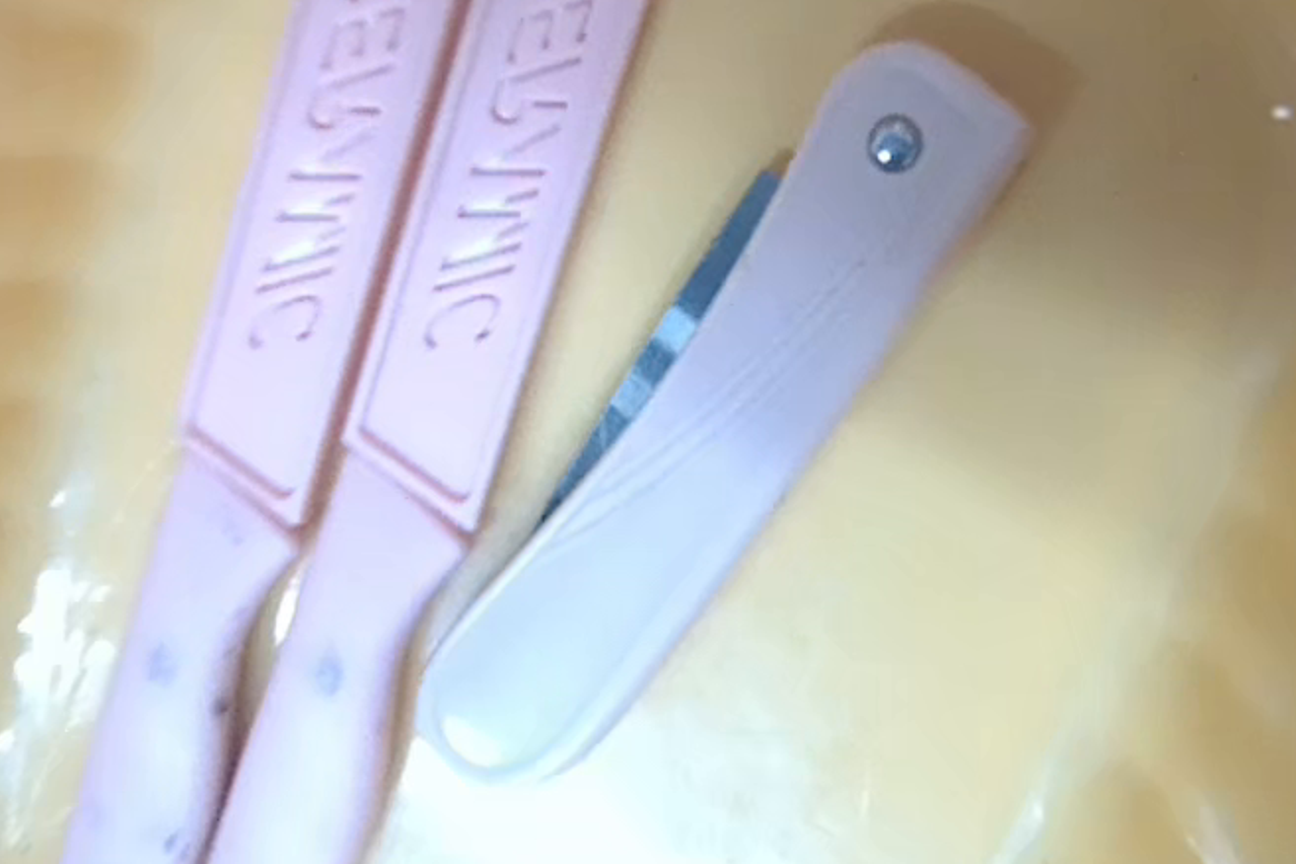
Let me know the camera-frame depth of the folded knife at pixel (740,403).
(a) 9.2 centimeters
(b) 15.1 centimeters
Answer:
b
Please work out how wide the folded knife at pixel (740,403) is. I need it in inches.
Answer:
0.8 inches
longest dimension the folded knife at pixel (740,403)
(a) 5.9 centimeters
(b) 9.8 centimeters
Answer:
b
